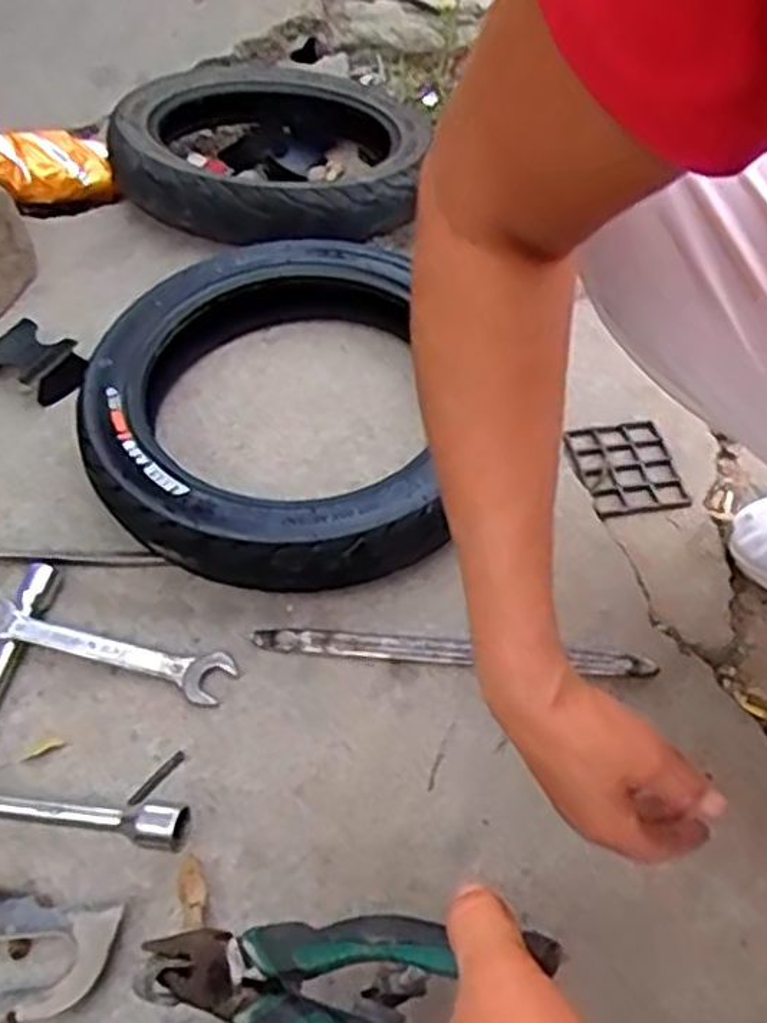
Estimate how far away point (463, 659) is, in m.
0.652
